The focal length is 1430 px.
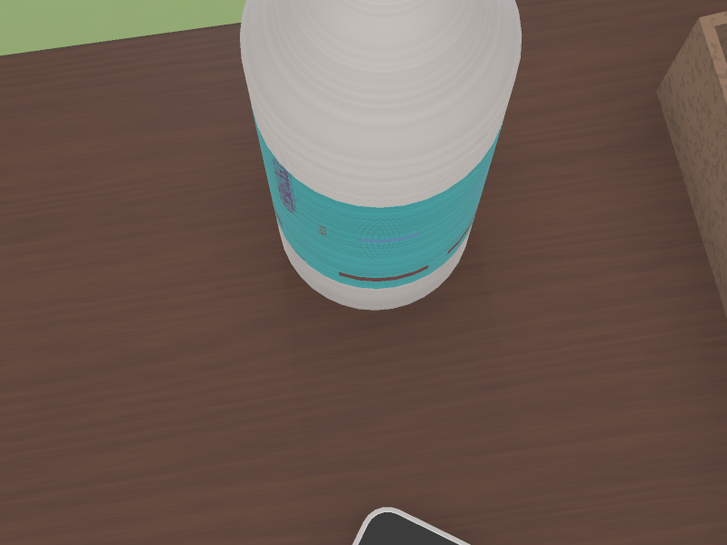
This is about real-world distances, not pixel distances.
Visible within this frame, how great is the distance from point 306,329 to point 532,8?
0.162m

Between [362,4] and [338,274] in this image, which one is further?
[338,274]

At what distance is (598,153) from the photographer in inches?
22.57

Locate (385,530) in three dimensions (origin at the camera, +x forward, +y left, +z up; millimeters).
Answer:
(532, -8, -96)

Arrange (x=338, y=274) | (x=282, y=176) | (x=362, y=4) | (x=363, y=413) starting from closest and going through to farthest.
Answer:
1. (x=362, y=4)
2. (x=282, y=176)
3. (x=338, y=274)
4. (x=363, y=413)

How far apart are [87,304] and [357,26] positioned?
25.6 centimetres

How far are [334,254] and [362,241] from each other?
0.097 feet

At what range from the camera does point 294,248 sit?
517mm

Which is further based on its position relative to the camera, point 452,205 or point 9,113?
point 9,113

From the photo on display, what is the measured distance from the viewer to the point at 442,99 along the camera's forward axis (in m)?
0.361

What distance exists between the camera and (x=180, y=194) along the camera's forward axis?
1.867 ft

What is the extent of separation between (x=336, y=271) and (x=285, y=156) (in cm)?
10.8

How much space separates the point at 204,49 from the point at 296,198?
16.7 cm

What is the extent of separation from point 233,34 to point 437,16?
258 mm

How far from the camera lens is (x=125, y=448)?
0.547m

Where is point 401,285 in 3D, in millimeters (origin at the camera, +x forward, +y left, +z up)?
(521, -14, -5)

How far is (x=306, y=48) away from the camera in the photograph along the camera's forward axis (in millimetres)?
352

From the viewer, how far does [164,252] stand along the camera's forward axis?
0.564 m

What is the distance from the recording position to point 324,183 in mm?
401

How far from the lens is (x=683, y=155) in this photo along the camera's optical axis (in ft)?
1.848

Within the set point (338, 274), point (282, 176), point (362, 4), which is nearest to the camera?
point (362, 4)

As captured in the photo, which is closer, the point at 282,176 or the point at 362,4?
the point at 362,4

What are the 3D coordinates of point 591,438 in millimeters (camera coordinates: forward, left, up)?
(548, -87, -63)
